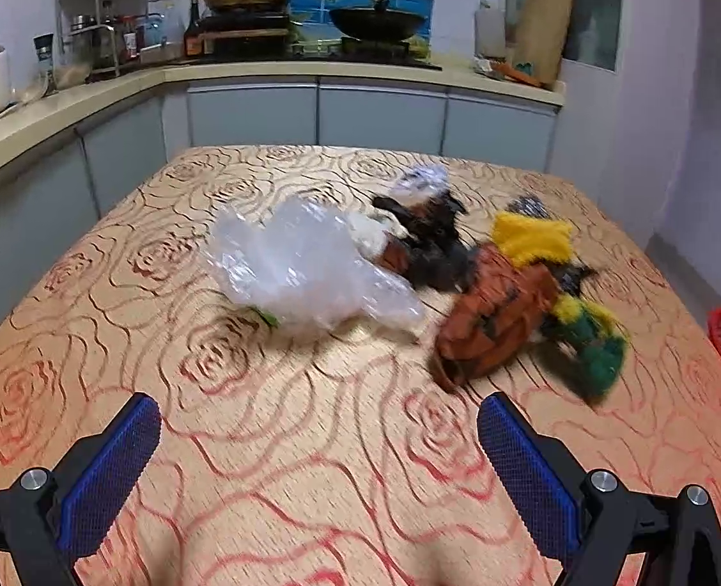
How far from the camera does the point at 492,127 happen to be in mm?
1070

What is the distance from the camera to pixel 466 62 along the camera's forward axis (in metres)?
1.422

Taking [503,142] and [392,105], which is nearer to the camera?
[392,105]

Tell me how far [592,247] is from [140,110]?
3.198 feet

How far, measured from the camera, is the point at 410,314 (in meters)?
0.251

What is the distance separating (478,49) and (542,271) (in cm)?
157.6

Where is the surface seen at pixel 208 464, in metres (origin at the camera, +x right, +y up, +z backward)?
(-0.074, -0.086, -0.174)

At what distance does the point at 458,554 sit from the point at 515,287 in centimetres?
14.3

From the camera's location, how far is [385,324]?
0.847 ft

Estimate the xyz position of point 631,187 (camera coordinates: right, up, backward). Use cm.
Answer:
(80.1, 29.9, -92.1)

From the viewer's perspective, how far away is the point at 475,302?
213 millimetres

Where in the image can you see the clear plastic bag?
(305, 274)

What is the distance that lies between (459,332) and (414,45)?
5.046ft

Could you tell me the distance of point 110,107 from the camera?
633 mm

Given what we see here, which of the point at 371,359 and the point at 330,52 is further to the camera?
the point at 330,52

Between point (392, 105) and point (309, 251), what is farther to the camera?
point (392, 105)

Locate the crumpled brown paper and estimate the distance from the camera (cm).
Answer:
(496, 317), 20.9 cm

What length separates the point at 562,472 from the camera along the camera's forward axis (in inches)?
2.90

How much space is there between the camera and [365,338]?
262 millimetres
